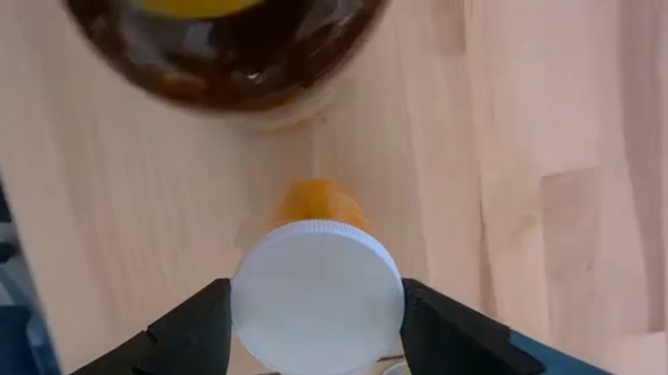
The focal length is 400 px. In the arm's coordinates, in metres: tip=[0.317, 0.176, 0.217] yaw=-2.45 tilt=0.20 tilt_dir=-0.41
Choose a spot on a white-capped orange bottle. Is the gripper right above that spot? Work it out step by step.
White-capped orange bottle: pixel (316, 297)
Spot straight below the gripper: (320, 293)
Offset right in the picture ≈ -0.001 m
Offset up in the picture ≈ 0.002 m
Picture right, in the arm's axes = (cos(yaw), sin(yaw)) = (cos(-2.45), sin(-2.45)) = (-0.770, -0.638)
Picture up, in the arm's axes = (-sin(yaw), cos(yaw)) = (0.638, -0.770)
Move = offset right * picture right + offset up * picture up = -0.001 * (-0.770, -0.638) + 0.002 * (0.638, -0.770) = (0.002, -0.001) m
Goal = tip + move = (0.317, 0.176) + (0.002, -0.001) = (0.319, 0.175) m
Length of the move = sqrt(0.002^2 + (-0.001)^2) = 0.002 m
Lined up (within 0.02 m)? 0.002 < 0.02, so yes
